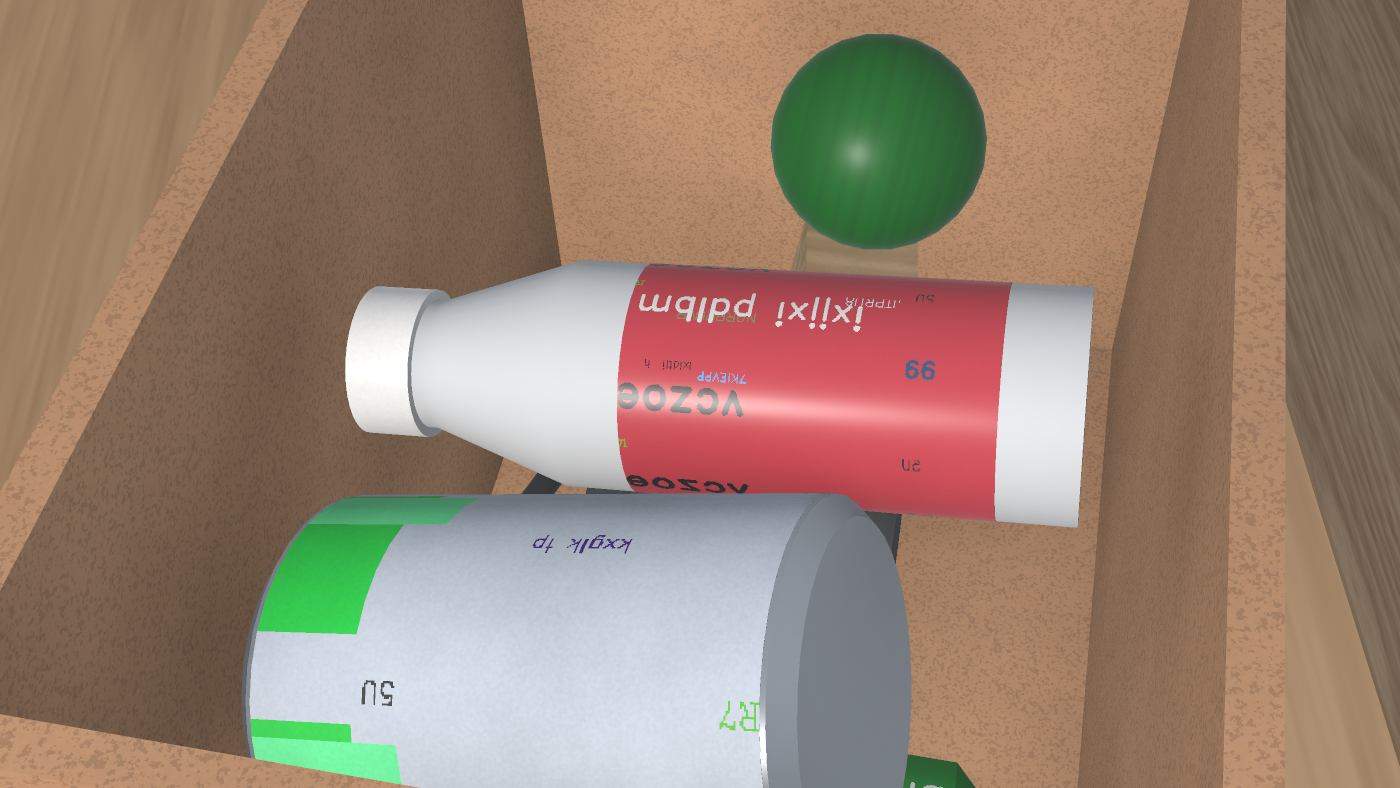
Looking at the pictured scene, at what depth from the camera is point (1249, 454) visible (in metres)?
0.279

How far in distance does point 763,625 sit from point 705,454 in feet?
0.158

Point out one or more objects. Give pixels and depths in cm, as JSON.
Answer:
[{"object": "bottle", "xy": [748, 383], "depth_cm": 32.2}]

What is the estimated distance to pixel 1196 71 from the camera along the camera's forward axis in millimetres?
418

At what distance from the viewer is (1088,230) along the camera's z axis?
53.3 cm

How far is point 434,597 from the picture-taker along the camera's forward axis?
31.6cm

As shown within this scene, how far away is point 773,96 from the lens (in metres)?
0.517

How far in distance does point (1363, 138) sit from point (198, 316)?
1.590 m

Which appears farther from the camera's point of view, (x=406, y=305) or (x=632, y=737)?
(x=406, y=305)

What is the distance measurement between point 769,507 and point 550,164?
27.0cm

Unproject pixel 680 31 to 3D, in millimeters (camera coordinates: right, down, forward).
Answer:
(-6, -103, 504)

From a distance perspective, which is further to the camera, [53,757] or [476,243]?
[476,243]

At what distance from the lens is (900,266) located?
484 mm

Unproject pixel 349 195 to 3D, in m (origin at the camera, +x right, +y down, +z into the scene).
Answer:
(-0.078, -0.044, 0.395)

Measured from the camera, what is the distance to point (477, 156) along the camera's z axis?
485 millimetres

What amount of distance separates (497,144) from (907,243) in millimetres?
122

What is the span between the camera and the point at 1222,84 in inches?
14.18

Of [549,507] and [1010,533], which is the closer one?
[549,507]
